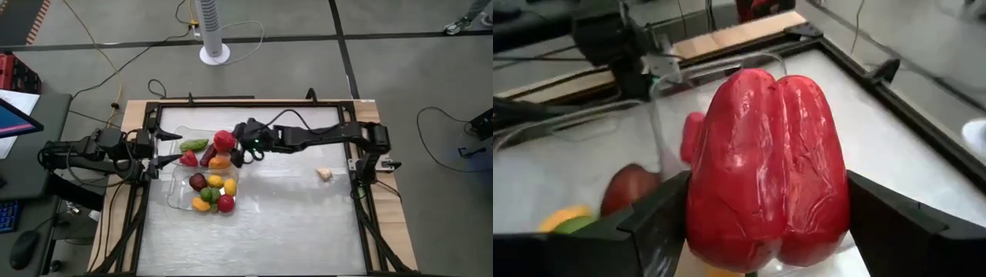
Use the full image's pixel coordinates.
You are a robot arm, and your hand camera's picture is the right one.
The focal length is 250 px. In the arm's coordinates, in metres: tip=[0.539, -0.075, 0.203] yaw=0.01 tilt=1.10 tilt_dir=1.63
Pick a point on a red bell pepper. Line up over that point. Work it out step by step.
Red bell pepper: pixel (766, 165)
Spot straight below the gripper: (766, 180)
Offset right in the image ≈ 0.000 m
Offset up in the image ≈ -0.010 m (as if seen from straight overhead; perspective puts the point's pixel above the landing spot)
Image right, in the arm's axes = (cos(yaw), sin(yaw)) = (cos(0.01), sin(0.01)) = (1.000, 0.010)
Image up, in the arm's axes = (-sin(yaw), cos(yaw)) = (-0.010, 1.000)
Move = offset right · image right + offset up · image up = 0.000 · (1.000, 0.010) + (-0.010) · (-0.010, 1.000) = (0.000, -0.010) m
New position = tip + move = (0.539, -0.075) + (0.000, -0.010) = (0.539, -0.085) m
Length of the move = √(0.000² + (-0.010)²) = 0.010 m
Lined up to begin with (within 0.02 m)? 0.010 < 0.02, so yes
